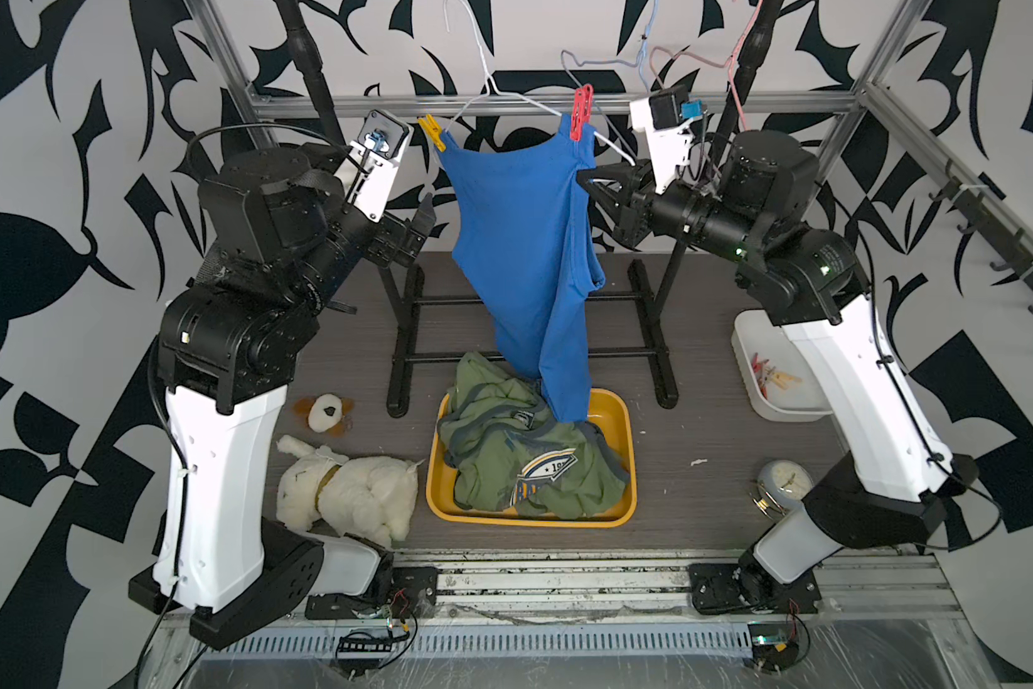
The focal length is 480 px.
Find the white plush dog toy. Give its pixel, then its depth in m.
(373, 499), 0.741 m
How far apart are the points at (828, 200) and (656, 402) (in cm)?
59.4
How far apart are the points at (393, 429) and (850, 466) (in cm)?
74.9
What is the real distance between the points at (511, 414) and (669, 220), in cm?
47.7
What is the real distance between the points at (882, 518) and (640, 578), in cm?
45.4
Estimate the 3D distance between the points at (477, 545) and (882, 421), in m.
0.632
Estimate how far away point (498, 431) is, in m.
0.820
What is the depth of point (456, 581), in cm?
76.8
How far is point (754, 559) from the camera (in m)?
0.661
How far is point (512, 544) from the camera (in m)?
0.803
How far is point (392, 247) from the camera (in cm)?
46.5
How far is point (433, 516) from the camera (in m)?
0.774
